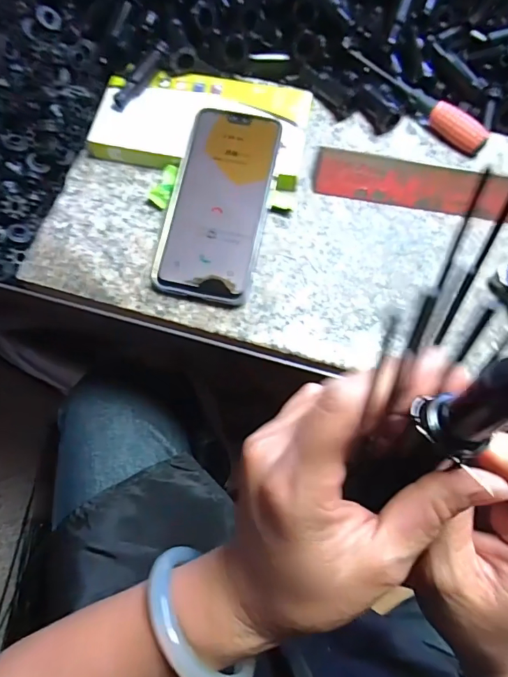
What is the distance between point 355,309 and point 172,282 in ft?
0.47

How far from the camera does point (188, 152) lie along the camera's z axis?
0.36 meters

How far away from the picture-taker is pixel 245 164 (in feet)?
1.17

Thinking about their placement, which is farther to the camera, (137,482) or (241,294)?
(137,482)

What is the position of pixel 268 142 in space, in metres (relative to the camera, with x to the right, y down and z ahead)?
(0.012, -0.158, 0.359)

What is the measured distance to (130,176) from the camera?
386 mm

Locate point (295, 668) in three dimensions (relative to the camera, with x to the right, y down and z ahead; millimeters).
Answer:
(25, 195, 264)

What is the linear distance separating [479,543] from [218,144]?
0.32m

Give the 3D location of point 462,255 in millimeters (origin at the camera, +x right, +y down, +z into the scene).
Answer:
(171, -68, 365)

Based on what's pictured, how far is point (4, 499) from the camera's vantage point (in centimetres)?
102.1

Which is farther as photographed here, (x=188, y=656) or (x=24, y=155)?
(x=24, y=155)

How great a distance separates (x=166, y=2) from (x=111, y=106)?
11.5 cm

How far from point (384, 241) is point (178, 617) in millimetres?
301

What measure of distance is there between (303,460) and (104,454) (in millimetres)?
329

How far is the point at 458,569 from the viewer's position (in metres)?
0.19

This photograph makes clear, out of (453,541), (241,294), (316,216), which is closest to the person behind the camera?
(453,541)

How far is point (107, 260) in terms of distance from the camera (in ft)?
1.17

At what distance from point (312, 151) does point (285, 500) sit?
1.093 feet

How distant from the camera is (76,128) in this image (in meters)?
0.39

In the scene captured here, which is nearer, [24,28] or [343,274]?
[343,274]

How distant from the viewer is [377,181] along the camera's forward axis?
0.38 meters

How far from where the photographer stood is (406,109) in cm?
41.3

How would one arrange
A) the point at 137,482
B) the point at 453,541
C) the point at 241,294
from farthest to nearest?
the point at 137,482 → the point at 241,294 → the point at 453,541
